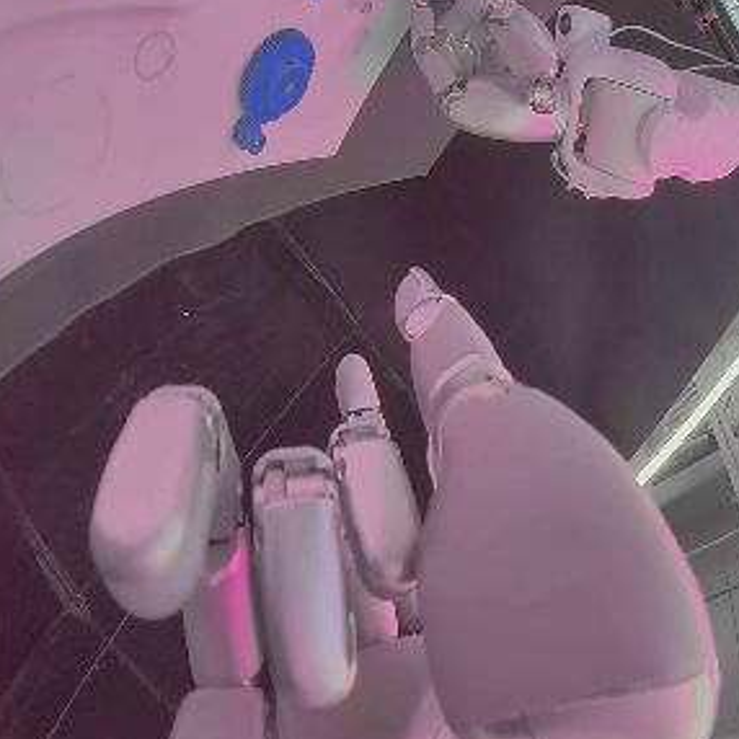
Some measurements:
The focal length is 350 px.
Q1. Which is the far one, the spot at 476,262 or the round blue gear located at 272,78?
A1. spot at 476,262

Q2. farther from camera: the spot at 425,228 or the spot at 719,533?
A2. spot at 719,533

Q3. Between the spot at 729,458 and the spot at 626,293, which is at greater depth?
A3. spot at 729,458

